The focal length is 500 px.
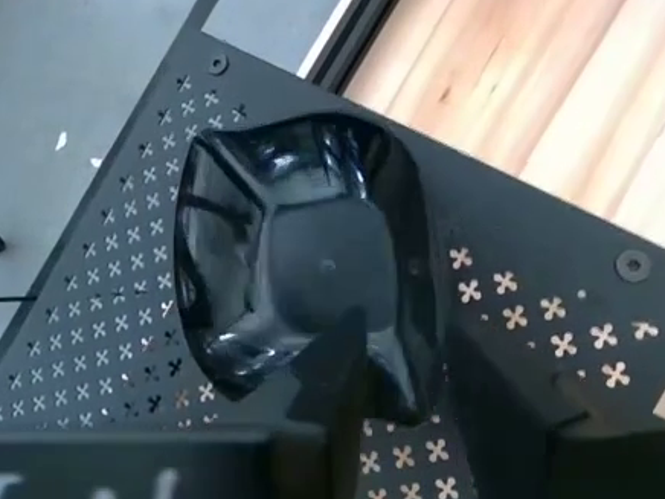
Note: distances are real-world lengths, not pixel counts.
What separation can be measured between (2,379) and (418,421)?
7.39 inches

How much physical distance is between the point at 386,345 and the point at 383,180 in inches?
1.84

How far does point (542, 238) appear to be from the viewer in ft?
0.467

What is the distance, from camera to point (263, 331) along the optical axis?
0.150 meters

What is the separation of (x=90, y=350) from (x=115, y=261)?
0.120ft

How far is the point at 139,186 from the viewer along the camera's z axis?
0.676ft

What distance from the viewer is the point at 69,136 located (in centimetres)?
154.8

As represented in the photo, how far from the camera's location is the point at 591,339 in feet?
0.440

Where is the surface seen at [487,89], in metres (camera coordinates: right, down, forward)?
(0.094, -0.097, 0.294)

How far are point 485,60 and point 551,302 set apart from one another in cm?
20.8

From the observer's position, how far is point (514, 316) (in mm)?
142

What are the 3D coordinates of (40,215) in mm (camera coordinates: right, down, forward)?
(-883, -102, 1546)

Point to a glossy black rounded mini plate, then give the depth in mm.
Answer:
(301, 257), 154 mm

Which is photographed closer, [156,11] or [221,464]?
[221,464]

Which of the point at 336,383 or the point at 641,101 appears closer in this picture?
the point at 336,383

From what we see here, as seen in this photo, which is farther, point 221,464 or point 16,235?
point 16,235

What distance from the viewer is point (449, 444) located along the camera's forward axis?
0.487 feet

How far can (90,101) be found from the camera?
1.539m
